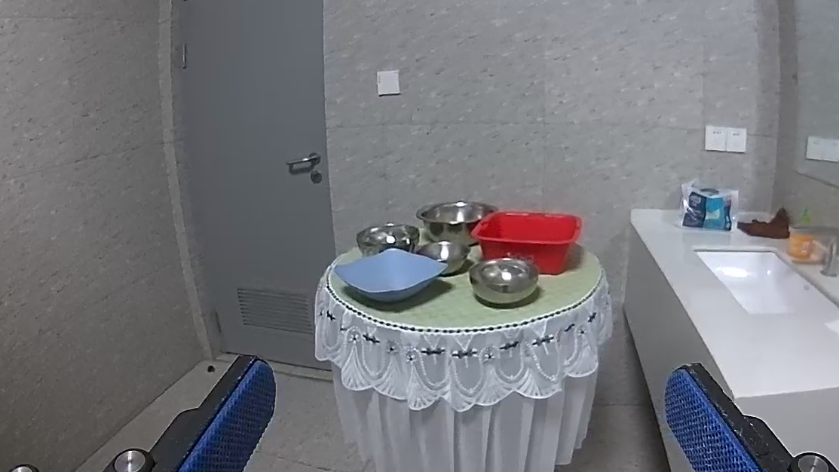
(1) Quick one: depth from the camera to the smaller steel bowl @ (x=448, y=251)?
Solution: 96.8 cm
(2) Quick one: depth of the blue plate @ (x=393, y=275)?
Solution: 85.9 cm
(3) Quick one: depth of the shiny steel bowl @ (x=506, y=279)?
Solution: 80.4 cm
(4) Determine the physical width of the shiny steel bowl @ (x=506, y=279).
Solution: 11.5 cm
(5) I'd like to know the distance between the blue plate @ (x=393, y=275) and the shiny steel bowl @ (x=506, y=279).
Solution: 20.9 cm
